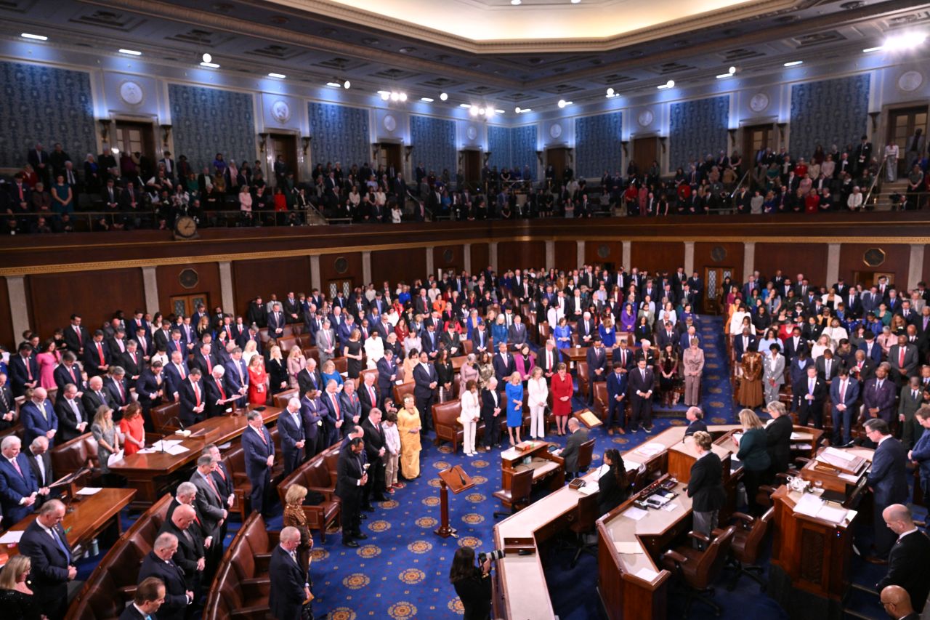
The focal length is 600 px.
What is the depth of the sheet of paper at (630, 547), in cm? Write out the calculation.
Endpoints: (615, 548), (641, 547)
Real size ≈ 26.4 cm
Size in the image = √((641 − 615)² + (548 − 547)²) = 26 px
Distance from the camera = focal length × real size / size in the image = 600 × 26.4 / 26 = 609.2 cm
